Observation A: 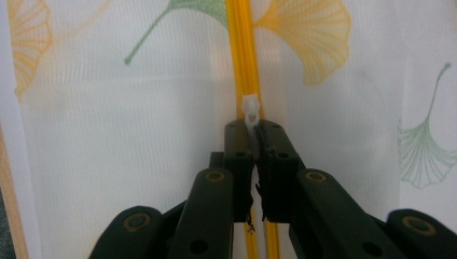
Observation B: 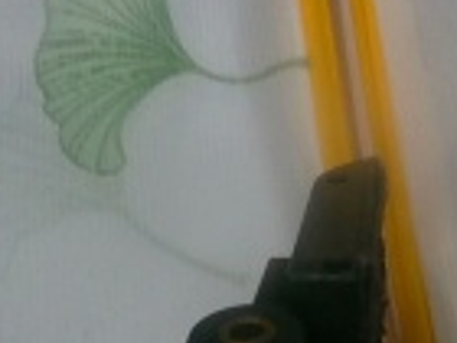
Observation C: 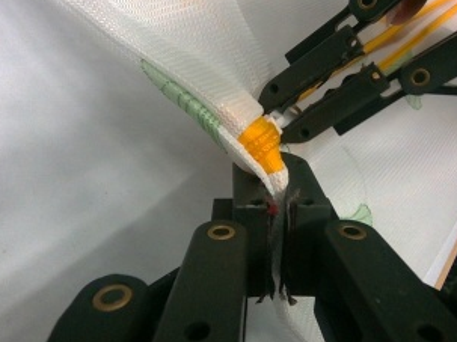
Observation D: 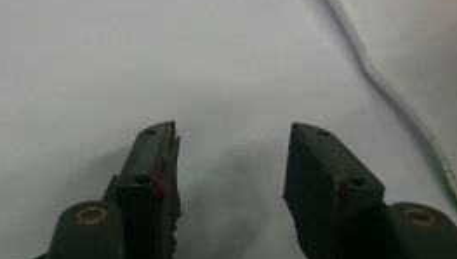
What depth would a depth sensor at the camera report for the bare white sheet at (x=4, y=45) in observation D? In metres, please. Its depth is about 0.135 meters.
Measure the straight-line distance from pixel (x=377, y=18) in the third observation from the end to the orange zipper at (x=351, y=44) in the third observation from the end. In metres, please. Estimated: 0.009 meters.
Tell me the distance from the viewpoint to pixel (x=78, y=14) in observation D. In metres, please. About 0.146 meters from the camera.
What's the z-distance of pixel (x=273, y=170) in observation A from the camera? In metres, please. About 0.074 meters from the camera.
